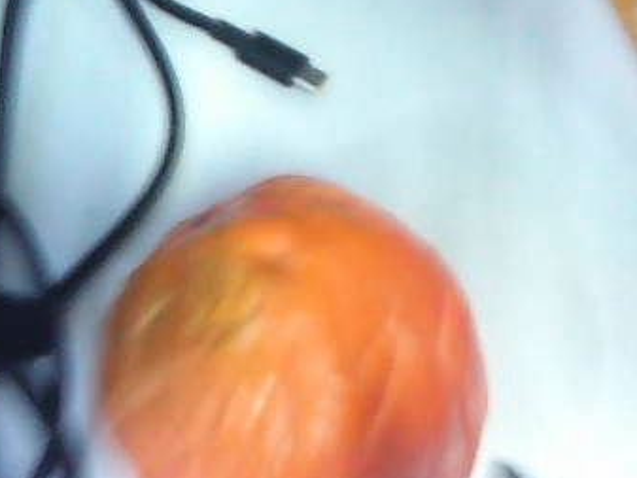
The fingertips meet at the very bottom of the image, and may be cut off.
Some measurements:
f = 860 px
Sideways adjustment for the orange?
Roughly 1.4 cm to the right for the orange.
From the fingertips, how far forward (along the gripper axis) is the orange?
That'd be 3.7 cm.
